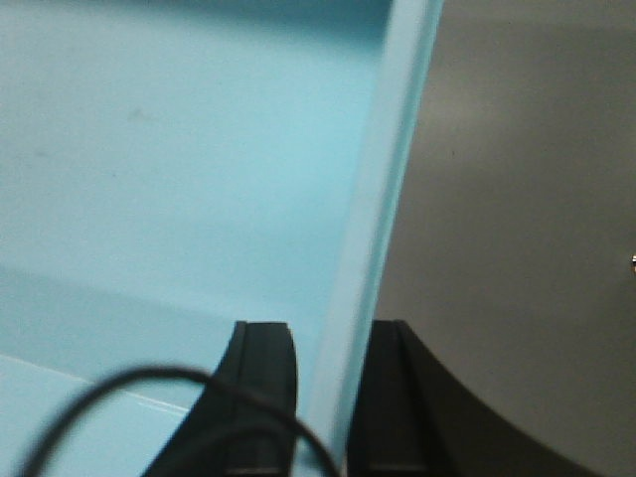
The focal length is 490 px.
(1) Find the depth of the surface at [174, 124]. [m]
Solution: I'd estimate 0.206 m.
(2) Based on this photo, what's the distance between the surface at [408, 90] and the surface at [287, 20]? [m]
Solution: They're about 0.120 m apart.
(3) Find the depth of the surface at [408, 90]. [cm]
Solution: Depth: 10.7 cm.
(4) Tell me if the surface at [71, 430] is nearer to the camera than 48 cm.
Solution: Yes.
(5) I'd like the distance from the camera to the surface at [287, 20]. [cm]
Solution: Around 20.8 cm.
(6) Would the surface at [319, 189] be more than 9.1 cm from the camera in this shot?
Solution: Yes.
